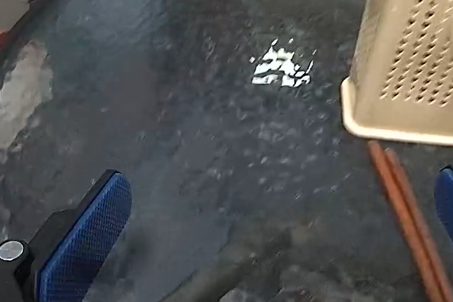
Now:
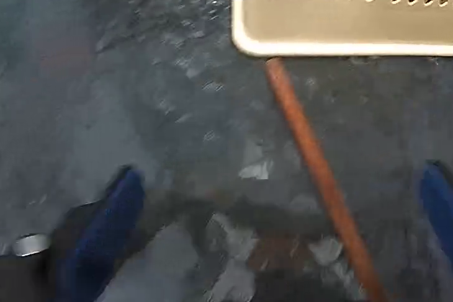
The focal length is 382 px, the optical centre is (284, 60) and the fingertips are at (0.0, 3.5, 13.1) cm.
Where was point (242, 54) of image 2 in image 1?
[350, 134]
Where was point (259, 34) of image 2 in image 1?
[365, 122]
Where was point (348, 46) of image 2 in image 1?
[423, 136]
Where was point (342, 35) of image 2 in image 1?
[421, 128]
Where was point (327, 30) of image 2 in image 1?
[411, 123]
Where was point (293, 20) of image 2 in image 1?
[390, 115]
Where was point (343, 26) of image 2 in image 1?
[422, 122]
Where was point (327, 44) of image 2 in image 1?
[410, 134]
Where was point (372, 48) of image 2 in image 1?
[438, 138]
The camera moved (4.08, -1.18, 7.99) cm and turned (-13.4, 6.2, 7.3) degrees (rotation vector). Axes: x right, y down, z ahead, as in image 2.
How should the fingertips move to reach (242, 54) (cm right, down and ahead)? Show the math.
In image 1: (350, 134)
Lens distortion: small
With the camera's turn undone = (350, 134) rotated by (13.4, -6.2, -7.3) degrees = (310, 37)
Disparity in x = 310 - 242 = 68 px
Pixels from centre = 310 - 284 = 26 px
Depth = (focal length * move right - pixels from centre * move ahead) / disparity = (382 * 4.08 - 26 * 7.99) / 68 = (1558.56 - 207.74) / 68 = 1350.82 / 68 = 19.9 cm
Right of the camera = (x - centre x) * depth / focal length = (242 - 284) * 19.9 / 382 = -2.2 cm
Down from the camera = (y - centre y) * depth / focal length = (54 - 60) * 19.9 / 382 = -0.3 cm
Offset = (right, down, depth) - fingertips = (-2.2, -0.3, 19.9) - (0.0, 3.5, 13.1) = (-2.2, -3.8, 6.8) cm
Between the fingers? no
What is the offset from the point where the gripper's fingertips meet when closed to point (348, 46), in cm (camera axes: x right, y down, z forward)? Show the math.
In image 1: (423, 136)
Lens distortion: too large to triangulate
Depth ~ 19.5 cm
Right of the camera = (x - centre x) * depth / focal length = (348 - 284) * 19.5 / 382 = 3.3 cm
Down from the camera = (y - centre y) * depth / focal length = (46 - 60) * 19.5 / 382 = -0.7 cm
Offset = (right, down, depth) - fingertips = (3.3, -0.7, 19.5) - (0.0, 3.5, 13.1) = (3.3, -4.2, 6.4) cm
Between the fingers? no
